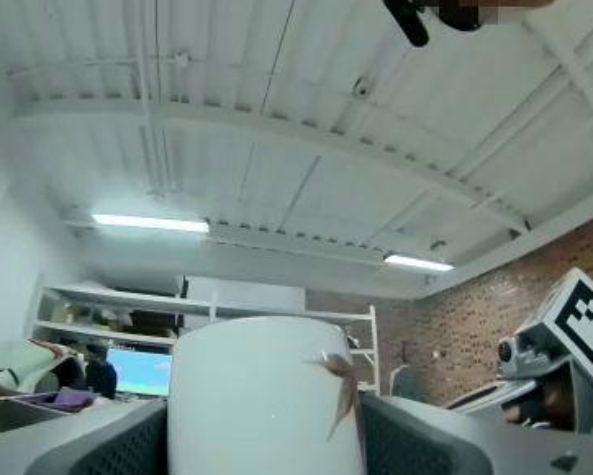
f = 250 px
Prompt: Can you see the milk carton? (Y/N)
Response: N

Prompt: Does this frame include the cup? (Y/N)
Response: Y

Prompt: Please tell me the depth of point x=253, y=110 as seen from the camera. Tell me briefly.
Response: Somewhere near 1.75 m.

